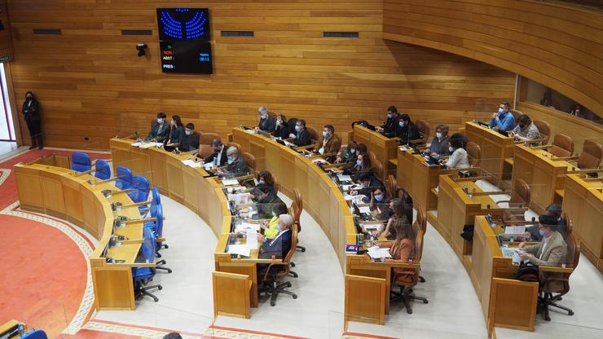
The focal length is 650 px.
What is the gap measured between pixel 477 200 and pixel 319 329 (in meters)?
2.85

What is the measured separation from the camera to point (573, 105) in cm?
1218

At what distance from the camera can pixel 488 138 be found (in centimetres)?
1156

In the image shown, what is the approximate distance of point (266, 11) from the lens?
1401cm

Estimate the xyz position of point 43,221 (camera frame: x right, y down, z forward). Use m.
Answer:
(-4.55, 0.91, 11.50)

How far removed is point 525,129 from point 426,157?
1885 mm

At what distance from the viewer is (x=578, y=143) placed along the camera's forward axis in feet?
38.7

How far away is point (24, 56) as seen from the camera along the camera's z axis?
15.8 metres

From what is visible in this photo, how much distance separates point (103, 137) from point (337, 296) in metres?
9.64

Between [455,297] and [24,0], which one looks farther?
[24,0]

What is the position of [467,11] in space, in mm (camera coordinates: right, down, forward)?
(2865, -2724, 11266)

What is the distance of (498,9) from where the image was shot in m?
10.5

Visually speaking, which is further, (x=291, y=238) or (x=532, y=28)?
(x=532, y=28)

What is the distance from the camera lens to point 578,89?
29.0 ft

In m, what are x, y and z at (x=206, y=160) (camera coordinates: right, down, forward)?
(-1.64, -0.16, 11.25)

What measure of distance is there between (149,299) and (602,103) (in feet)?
20.5

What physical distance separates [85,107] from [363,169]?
8.68 metres

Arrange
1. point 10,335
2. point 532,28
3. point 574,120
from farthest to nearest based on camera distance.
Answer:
point 574,120
point 532,28
point 10,335

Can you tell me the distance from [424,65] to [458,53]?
184 cm

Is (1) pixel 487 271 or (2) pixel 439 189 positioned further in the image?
(2) pixel 439 189

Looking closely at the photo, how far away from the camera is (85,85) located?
15.6 m

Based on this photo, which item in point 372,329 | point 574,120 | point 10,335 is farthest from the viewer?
point 574,120

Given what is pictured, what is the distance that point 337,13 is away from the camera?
535 inches
